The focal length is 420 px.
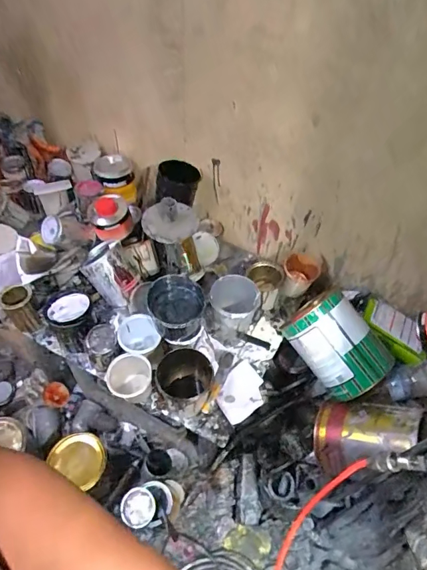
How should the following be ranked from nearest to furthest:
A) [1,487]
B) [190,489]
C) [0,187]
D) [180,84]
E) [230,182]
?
[1,487] → [180,84] → [230,182] → [0,187] → [190,489]

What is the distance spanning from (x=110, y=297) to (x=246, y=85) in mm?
552

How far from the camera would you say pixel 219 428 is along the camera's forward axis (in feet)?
2.872

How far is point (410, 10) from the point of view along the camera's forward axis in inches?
25.67

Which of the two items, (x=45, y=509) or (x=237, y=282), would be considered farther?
(x=237, y=282)

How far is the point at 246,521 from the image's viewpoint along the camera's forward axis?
46.98 inches

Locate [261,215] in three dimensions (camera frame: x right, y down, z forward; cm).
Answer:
(12.8, -18.3, 110.5)

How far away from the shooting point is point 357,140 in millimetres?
820

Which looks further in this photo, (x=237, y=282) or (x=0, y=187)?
(x=0, y=187)

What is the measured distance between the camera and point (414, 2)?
0.645m

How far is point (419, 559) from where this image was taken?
461 mm

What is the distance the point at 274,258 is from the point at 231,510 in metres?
0.763

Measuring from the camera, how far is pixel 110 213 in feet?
3.476

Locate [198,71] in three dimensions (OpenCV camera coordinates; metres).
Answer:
(-0.029, -0.410, 0.806)

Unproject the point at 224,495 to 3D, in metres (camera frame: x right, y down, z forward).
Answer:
(0.034, 0.632, 1.253)

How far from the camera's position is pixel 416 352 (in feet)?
3.332

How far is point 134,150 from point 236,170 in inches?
15.20

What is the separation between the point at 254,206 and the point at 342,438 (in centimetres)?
59.0

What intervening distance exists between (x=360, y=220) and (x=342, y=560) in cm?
97.5

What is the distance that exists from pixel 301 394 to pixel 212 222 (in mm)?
531

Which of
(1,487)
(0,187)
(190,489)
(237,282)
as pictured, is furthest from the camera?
(190,489)

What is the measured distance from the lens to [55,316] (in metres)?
0.906

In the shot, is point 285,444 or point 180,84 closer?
point 180,84
